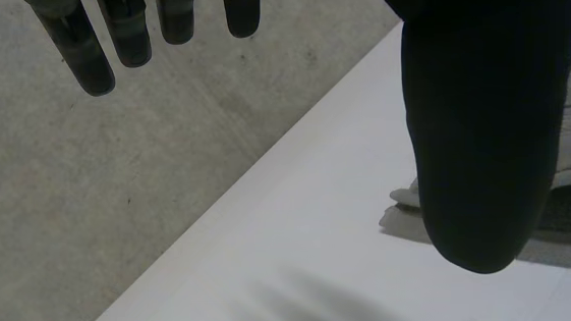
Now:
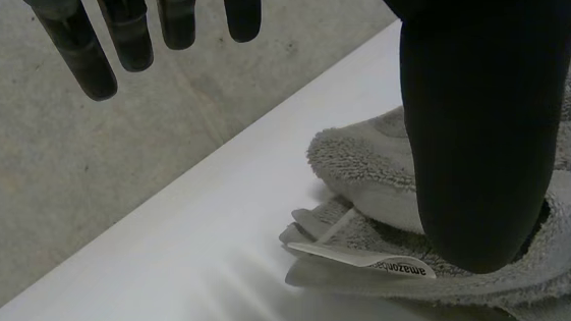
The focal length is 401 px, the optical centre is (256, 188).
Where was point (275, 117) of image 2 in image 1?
[307, 125]
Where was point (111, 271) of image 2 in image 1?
[175, 299]
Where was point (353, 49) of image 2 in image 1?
[369, 50]
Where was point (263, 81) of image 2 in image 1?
[288, 92]
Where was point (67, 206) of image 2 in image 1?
[115, 241]
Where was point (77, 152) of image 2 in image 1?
[119, 185]
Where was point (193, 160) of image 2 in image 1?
[232, 179]
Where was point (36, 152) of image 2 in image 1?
[78, 191]
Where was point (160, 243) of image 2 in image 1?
[221, 263]
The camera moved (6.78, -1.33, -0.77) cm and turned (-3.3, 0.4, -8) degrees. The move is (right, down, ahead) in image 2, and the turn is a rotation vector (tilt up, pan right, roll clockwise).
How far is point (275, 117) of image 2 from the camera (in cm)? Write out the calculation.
Match in image 1: (307, 125)
Lens distortion: small
Corrected for the turn = (307, 125) rotated by (3.3, -0.4, 8) degrees = (315, 109)
Disparity in x = 315 - 275 = 40 px
Pixels from centre = 315 - 256 = 59 px
Depth = (focal length * move right - pixels from centre * move ahead) / disparity = (401 * 6.78 - 59 * (-0.77)) / 40 = (2718.78 - (-45.43)) / 40 = 2764.21 / 40 = 69.1 cm
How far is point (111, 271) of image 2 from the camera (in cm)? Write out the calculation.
Match in image 1: (175, 299)
Lens distortion: small
Corrected for the turn = (175, 299) rotated by (3.3, -0.4, 8) degrees = (160, 262)
Disparity in x = 160 - 111 = 49 px
Pixels from centre = 160 - 256 = -96 px
Depth = (focal length * move right - pixels from centre * move ahead) / disparity = (401 * 6.78 - (-96) * (-0.77)) / 49 = (2718.78 - 73.92) / 49 = 2644.86 / 49 = 54.0 cm
